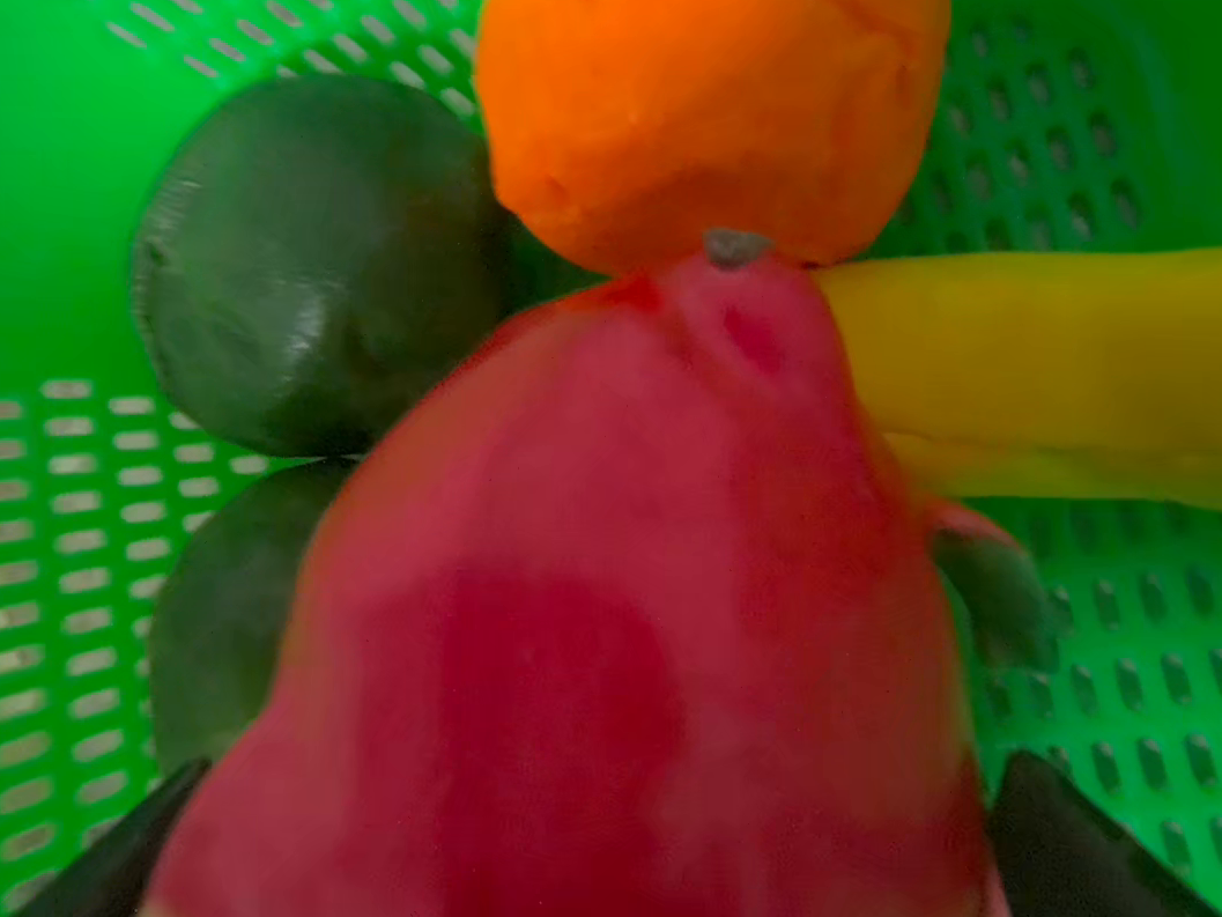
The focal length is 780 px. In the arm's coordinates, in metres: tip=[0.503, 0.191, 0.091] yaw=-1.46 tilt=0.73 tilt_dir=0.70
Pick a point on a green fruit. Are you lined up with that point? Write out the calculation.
Green fruit: pixel (323, 258)
Where the gripper would land, going straight down: (603, 801)
Error right in the image ≈ -0.051 m
Error up in the image ≈ 0.068 m
Image right, in the arm's axes = (cos(yaw), sin(yaw)) = (cos(-1.46), sin(-1.46)) = (0.111, -0.994)
Image up, in the arm's axes = (-sin(yaw), cos(yaw)) = (0.994, 0.111)
Move = error right * image right + error up * image up = -0.051 * (0.111, -0.994) + 0.068 * (0.994, 0.111) = (0.062, 0.058) m
New position = tip + move = (0.503, 0.191) + (0.062, 0.058) = (0.565, 0.249) m
Distance to move = sqrt(0.062^2 + 0.058^2) = 0.085 m
Lined up (within 0.02 m)? 0.085 >= 0.02, so no
